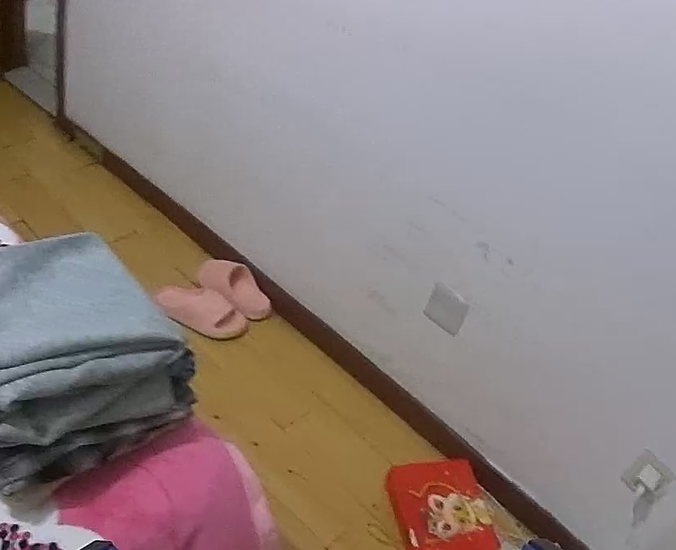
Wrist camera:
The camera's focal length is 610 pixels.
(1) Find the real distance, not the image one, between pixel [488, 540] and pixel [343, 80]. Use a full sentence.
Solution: The direct distance between pixel [488, 540] and pixel [343, 80] works out to 38 inches.
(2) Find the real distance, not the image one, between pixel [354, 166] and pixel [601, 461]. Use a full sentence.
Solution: The direct distance between pixel [354, 166] and pixel [601, 461] works out to 30 inches.
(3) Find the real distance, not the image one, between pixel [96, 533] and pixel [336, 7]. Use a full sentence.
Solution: The direct distance between pixel [96, 533] and pixel [336, 7] works out to 41 inches.
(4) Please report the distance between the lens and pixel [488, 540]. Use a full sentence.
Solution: From the lens, pixel [488, 540] is about 44 inches away.
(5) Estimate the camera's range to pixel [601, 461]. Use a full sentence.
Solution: The distance from the camera to pixel [601, 461] is 42 inches.
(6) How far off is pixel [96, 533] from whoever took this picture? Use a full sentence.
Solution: Judging by eye, pixel [96, 533] is 21 inches from the camera.
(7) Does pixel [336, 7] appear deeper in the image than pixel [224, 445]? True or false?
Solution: true
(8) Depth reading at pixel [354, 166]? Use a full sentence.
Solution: The camera is separated from pixel [354, 166] by 51 inches.
